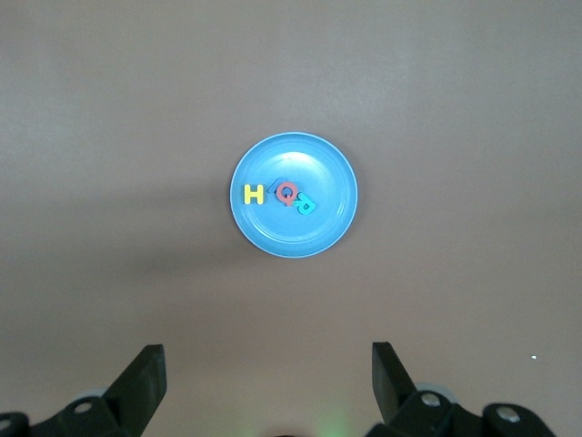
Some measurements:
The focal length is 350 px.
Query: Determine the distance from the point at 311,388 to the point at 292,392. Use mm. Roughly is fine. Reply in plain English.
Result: The actual distance between the point at 311,388 and the point at 292,392 is close to 37 millimeters.
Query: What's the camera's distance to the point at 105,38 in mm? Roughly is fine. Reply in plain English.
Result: From the lens, the point at 105,38 is about 513 millimeters away.
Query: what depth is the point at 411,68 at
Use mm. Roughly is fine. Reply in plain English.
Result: The range from the camera to the point at 411,68 is 529 millimeters.
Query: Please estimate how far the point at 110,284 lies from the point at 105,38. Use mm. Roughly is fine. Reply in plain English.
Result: Straight-line distance, the point at 110,284 to the point at 105,38: 388 millimeters.
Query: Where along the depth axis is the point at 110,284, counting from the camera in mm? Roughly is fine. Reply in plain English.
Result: The distance from the camera to the point at 110,284 comes out to 599 millimeters.
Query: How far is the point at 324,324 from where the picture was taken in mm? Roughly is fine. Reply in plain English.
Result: The estimated depth of the point at 324,324 from the camera is 622 millimeters.
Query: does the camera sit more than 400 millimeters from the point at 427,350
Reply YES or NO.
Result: YES.
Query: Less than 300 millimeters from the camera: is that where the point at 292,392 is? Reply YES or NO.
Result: NO.
